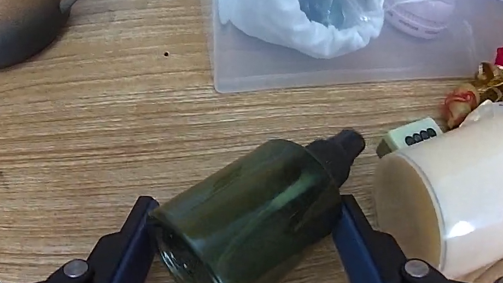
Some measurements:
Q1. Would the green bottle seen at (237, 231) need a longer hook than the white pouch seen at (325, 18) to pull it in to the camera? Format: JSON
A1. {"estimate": "no"}

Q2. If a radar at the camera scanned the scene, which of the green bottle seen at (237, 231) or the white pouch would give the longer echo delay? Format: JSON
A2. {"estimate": "the white pouch"}

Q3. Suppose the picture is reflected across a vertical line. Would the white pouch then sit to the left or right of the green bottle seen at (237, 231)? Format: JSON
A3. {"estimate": "left"}

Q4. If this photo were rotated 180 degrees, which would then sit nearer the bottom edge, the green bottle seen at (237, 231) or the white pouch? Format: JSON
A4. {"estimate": "the white pouch"}

